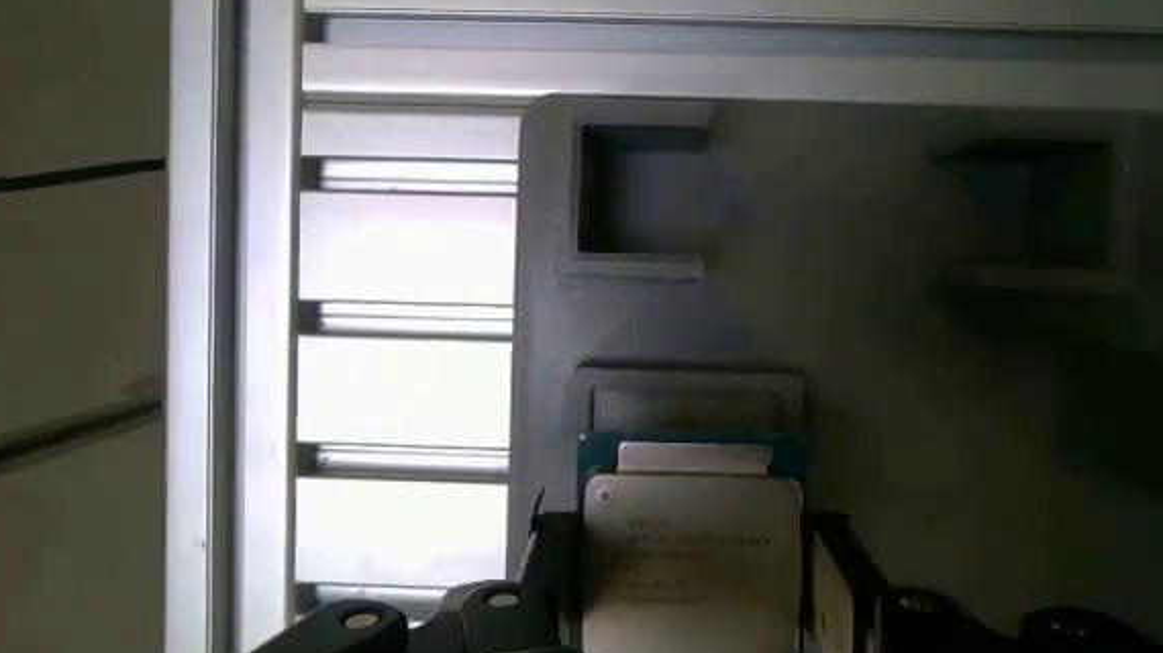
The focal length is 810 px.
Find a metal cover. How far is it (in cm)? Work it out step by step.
Position in the image: (692, 560)
Opposite edges: (585, 570), (801, 573)
Apparent size = √((801 − 585)² + (573 − 570)²) = 216 px
Physical size ≈ 4.1 cm
Distance from the camera = focal length × physical size / apparent size = 810 × 4.1 / 216 = 15.4 cm
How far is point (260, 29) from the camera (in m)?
0.219
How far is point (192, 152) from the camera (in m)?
0.219
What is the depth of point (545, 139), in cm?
21.4
